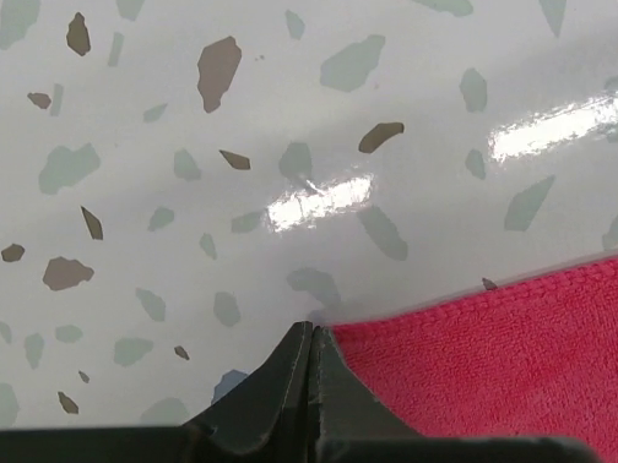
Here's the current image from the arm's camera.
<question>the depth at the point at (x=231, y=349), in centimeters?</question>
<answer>16.1</answer>
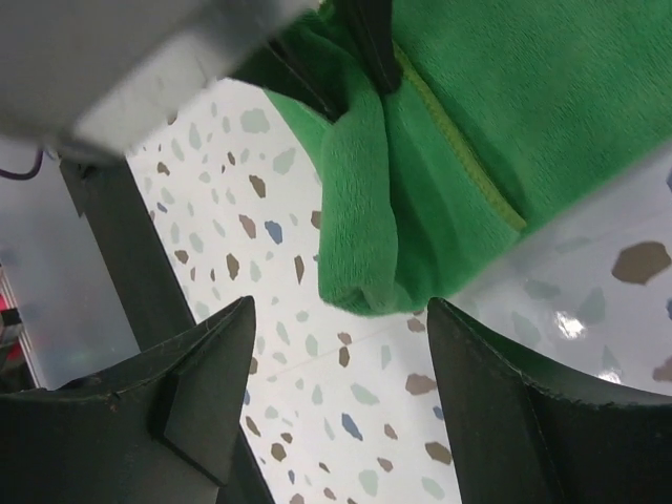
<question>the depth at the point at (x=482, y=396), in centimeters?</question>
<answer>9.2</answer>
